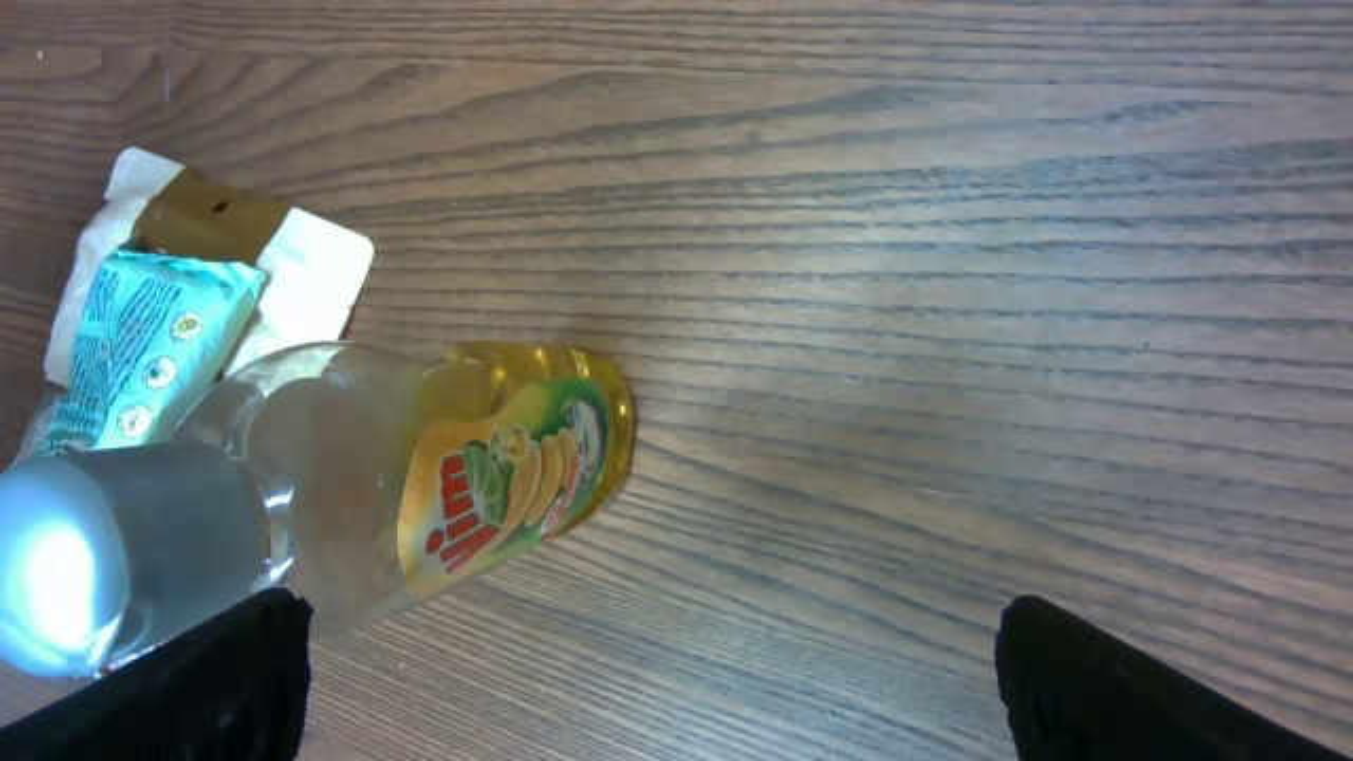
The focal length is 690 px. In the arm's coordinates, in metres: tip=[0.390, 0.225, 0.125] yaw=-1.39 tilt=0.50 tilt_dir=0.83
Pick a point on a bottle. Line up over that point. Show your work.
Bottle: at (364, 472)
Spot straight below the gripper: (801, 471)
Offset right in the picture ≈ -0.064 m
Offset up in the picture ≈ 0.016 m
Picture right, in the arm's axes = (cos(yaw), sin(yaw)) = (cos(-1.39), sin(-1.39)) = (0.180, -0.984)
Picture up, in the arm's axes = (-sin(yaw), cos(yaw)) = (0.984, 0.180)
Move = offset right × picture right + offset up × picture up = -0.064 × (0.180, -0.984) + 0.016 × (0.984, 0.180) = (0.004, 0.066) m
New position = tip + move = (0.390, 0.225) + (0.004, 0.066) = (0.394, 0.291) m
Distance to move = √(0.004² + 0.066²) = 0.066 m
Lined up before the move (within 0.02 m)? 0.066 ≥ 0.02, so no
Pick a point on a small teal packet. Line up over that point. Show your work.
Small teal packet: at (172, 303)
Spot straight below the gripper: (801, 471)
Offset right in the picture ≈ -0.235 m
Offset up in the picture ≈ 0.056 m
Picture right, in the arm's axes = (cos(yaw), sin(yaw)) = (cos(-1.39), sin(-1.39)) = (0.180, -0.984)
Picture up, in the arm's axes = (-sin(yaw), cos(yaw)) = (0.984, 0.180)
Move = offset right × picture right + offset up × picture up = -0.235 × (0.180, -0.984) + 0.056 × (0.984, 0.180) = (0.013, 0.241) m
New position = tip + move = (0.390, 0.225) + (0.013, 0.241) = (0.403, 0.466) m
Distance to move = √(0.013² + 0.241²) = 0.241 m
Lined up before the move (within 0.02 m)? 0.241 ≥ 0.02, so no
